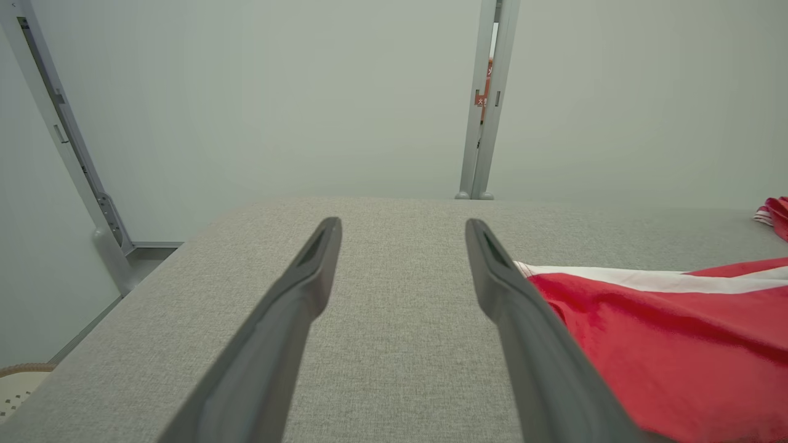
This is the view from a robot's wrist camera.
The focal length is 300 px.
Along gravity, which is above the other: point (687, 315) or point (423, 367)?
point (687, 315)

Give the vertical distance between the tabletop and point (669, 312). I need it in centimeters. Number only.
3.3

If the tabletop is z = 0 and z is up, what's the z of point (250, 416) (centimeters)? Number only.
15.5

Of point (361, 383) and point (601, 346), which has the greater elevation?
point (601, 346)

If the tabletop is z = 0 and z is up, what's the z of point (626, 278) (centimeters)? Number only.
2.8

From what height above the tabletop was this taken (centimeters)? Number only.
21.3

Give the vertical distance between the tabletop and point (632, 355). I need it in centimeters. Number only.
2.4

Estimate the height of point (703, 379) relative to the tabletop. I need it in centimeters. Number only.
1.9

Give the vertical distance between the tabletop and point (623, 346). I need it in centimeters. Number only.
2.4

